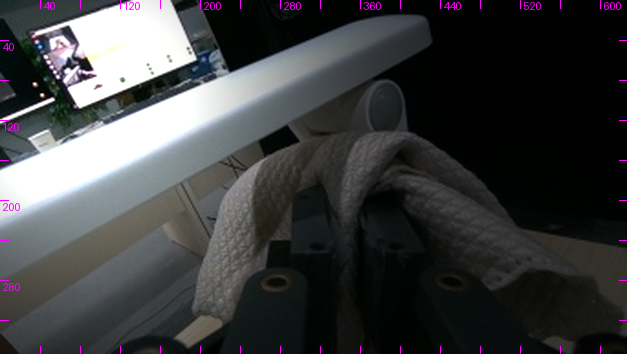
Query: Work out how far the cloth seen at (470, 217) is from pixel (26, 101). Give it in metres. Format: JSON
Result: {"answer_m": 2.018}
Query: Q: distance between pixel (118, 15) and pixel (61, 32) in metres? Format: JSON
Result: {"answer_m": 0.243}
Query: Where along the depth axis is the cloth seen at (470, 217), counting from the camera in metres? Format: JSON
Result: {"answer_m": 0.089}
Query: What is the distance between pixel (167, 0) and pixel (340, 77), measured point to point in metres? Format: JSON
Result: {"answer_m": 2.043}
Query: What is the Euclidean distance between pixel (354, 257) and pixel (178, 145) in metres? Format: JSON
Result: {"answer_m": 0.045}
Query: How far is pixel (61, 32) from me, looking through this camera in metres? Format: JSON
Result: {"answer_m": 1.678}
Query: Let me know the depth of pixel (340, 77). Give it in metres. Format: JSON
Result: {"answer_m": 0.099}
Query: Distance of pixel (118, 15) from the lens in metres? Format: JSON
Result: {"answer_m": 1.769}
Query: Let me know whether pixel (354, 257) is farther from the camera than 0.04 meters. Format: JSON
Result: {"answer": true}
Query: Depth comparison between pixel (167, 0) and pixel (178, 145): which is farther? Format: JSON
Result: {"answer": "pixel (167, 0)"}
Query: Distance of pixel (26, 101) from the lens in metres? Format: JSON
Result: {"answer_m": 1.650}
